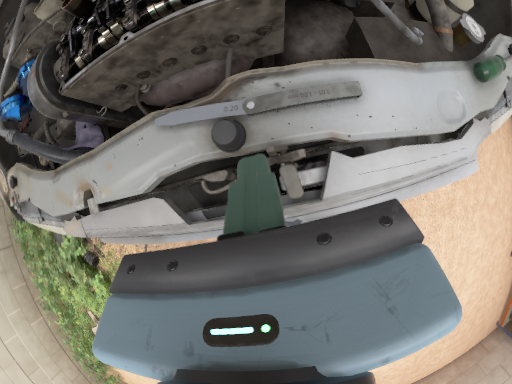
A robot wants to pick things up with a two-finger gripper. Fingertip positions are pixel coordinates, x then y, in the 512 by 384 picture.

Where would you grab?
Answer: [[251, 88], [258, 127]]

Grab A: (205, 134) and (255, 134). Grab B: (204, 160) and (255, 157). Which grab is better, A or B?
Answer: A

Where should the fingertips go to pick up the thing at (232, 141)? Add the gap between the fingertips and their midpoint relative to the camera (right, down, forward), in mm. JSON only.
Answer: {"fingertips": [[215, 158], [245, 113]], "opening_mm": 46, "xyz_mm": [-22, -47, 171]}

